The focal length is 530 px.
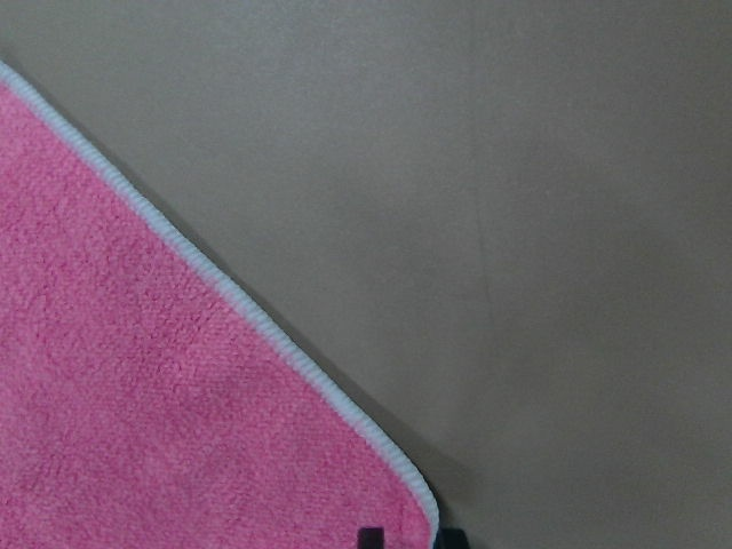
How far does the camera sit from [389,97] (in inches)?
6.51

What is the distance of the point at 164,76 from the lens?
7.11 inches

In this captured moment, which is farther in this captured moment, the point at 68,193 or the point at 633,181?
the point at 68,193

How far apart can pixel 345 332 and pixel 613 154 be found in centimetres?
9.6

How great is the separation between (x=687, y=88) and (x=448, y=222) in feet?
0.250

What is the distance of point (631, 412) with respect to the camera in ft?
0.504

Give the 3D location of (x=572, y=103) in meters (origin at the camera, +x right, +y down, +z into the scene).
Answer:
(0.060, -0.050, 0.155)

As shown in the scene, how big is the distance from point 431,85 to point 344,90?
0.090 feet

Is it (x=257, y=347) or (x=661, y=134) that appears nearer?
(x=661, y=134)

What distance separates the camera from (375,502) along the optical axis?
166 mm

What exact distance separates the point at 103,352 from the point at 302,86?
11.2 cm

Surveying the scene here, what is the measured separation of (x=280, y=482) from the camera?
171 mm

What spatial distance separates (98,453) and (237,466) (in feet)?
0.166

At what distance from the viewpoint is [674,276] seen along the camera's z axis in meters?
0.150

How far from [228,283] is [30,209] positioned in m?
0.078

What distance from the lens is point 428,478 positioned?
0.166 metres

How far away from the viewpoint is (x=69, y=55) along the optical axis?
18.8 cm

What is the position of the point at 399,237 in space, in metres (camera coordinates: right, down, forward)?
(0.011, -0.011, 0.166)

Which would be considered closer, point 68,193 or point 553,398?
point 553,398

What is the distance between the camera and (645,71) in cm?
15.0

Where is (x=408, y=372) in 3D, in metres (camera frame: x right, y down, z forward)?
(0.013, 0.031, 0.166)
